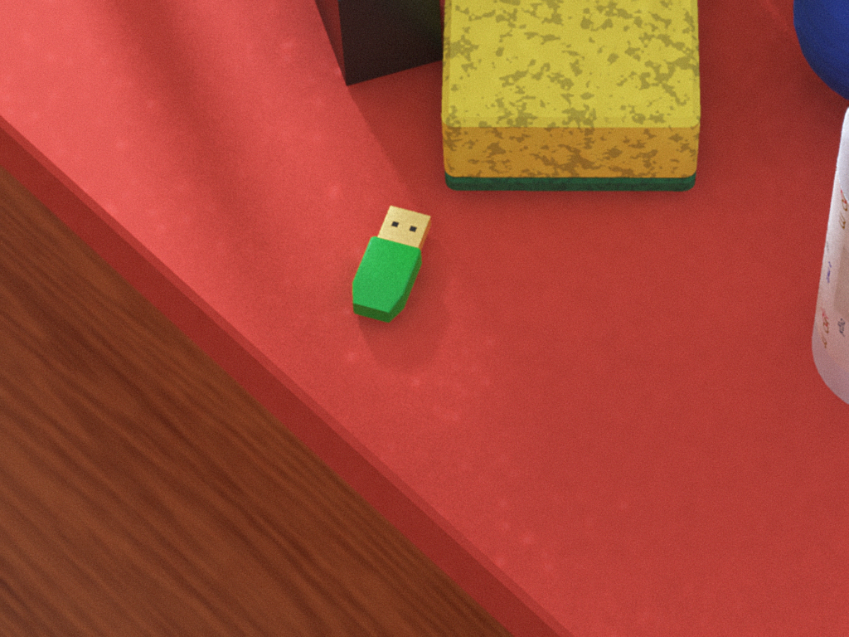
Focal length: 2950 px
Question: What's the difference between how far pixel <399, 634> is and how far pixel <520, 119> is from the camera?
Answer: Along the optical axis, pixel <399, 634> is offset behind pixel <520, 119> by 65.3 centimeters.

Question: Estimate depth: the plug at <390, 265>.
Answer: Judging by eye, the plug at <390, 265> is 81.5 centimeters from the camera.

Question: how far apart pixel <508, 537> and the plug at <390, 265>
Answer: Measured point to point, pixel <508, 537> and the plug at <390, 265> are 8.7 centimeters apart.

